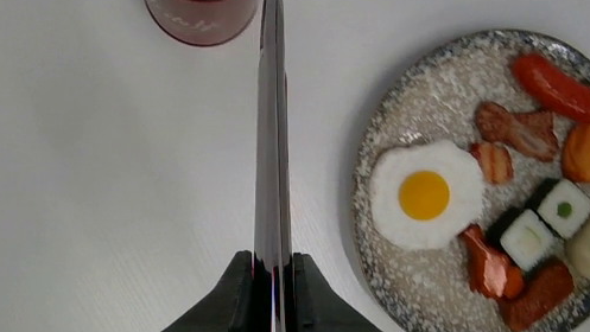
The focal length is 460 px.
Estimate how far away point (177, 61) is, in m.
0.347
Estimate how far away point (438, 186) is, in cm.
36.0
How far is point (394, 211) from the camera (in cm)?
36.4
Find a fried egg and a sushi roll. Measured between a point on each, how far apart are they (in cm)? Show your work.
Fried egg: pixel (426, 187), depth ≈ 36.0 cm
Sushi roll: pixel (560, 203), depth ≈ 38.0 cm
Difference across the image ≈ 11.9 cm
Depth difference = 38.0 − 36.0 = 2.0 cm
Distance = √(difference across the image² + depth difference²) = √(11.9² + 2.0²) = 12.1 cm
